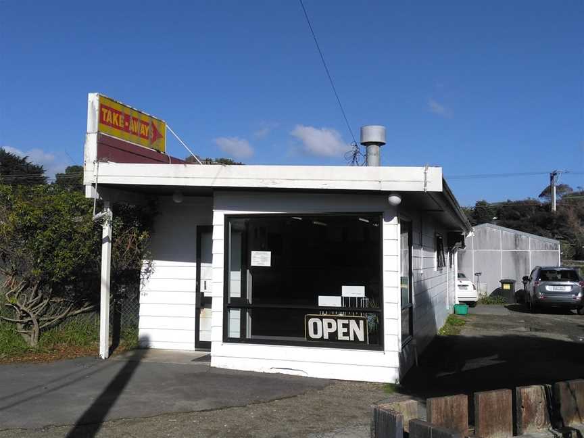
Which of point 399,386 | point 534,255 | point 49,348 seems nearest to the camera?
point 399,386

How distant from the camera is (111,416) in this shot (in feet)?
19.1

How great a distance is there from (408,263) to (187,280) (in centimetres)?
381

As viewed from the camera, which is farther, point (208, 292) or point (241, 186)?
point (208, 292)

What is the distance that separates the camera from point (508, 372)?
8438mm

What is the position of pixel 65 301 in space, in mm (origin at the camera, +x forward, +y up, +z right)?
(9477, -1408, -3876)

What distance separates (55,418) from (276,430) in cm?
233

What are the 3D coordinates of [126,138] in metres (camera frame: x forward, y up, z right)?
(9.33, 1.36, -2.79)

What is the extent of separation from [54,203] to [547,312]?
17640mm

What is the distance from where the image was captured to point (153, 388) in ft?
22.8

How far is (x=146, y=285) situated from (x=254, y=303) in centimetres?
254

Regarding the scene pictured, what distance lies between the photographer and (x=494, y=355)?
1014 cm

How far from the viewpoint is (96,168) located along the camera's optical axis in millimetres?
8297

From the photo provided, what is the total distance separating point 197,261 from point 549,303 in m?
14.5

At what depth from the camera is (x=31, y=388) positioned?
691 cm

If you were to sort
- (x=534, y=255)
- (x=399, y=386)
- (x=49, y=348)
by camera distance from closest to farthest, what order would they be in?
(x=399, y=386) → (x=49, y=348) → (x=534, y=255)

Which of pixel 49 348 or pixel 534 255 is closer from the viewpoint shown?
pixel 49 348

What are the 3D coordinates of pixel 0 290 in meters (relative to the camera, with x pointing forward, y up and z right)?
(9.29, -1.20, -4.90)

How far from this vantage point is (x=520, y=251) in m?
25.4

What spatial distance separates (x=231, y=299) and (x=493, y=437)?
4.76 metres

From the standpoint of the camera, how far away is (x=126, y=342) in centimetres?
966

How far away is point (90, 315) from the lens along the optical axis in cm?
960
